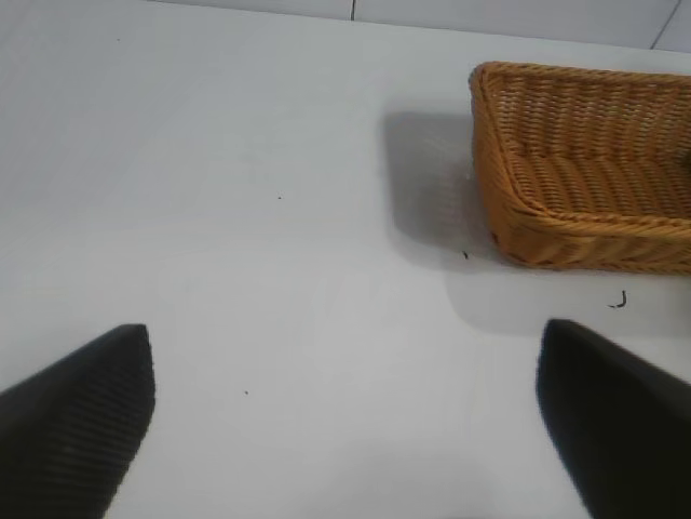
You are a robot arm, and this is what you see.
Could you tell me how far apart point (141, 102) and point (152, 458) really are, in mm?
Answer: 350 mm
Tell me which of point (141, 102) and point (457, 435) is more distant from the lens.
Answer: point (141, 102)
Find the distance between point (165, 433) and the camera. In mm, please.
Answer: 359 mm
Determine the distance from point (491, 94) to point (506, 227). In mm, please.
Answer: 142 mm
How far is point (491, 94) from where the picture was taken, in mm?
Answer: 500 mm
